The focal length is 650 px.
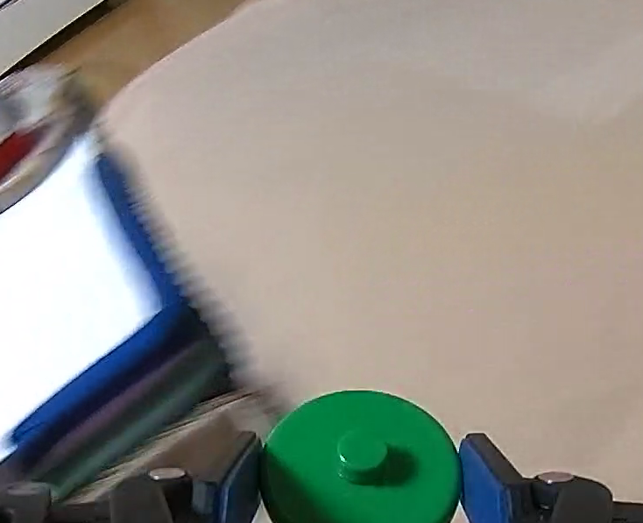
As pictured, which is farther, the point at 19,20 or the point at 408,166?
the point at 19,20

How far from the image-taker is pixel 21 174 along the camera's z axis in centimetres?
83.8

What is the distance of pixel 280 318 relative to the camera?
405 mm

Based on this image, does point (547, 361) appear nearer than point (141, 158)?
Yes

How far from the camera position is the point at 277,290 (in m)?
0.42

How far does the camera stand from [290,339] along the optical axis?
38.9 centimetres

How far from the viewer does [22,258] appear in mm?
746

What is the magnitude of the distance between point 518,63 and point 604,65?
68 mm

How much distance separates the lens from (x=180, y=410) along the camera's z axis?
556 mm

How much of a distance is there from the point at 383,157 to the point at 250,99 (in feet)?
0.65

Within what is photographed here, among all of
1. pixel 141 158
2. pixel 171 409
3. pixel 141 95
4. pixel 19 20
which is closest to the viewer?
pixel 171 409

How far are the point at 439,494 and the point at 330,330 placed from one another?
248 millimetres

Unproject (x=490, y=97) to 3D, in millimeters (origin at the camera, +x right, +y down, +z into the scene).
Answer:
(113, -113, 426)

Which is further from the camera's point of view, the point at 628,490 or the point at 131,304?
the point at 131,304

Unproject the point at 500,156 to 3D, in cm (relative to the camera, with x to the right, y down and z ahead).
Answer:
(10.7, -6.4, 38.0)

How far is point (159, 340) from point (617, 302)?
377 millimetres

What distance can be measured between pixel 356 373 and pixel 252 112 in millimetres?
305

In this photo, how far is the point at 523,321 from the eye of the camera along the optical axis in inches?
11.88

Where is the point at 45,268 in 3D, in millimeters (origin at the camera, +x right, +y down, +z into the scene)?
(-318, 6, 706)

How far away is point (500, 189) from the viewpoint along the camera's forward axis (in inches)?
14.28

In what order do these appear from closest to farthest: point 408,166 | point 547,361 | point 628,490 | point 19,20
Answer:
point 628,490, point 547,361, point 408,166, point 19,20

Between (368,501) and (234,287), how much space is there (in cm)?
33.7

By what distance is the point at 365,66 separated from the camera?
0.54 metres
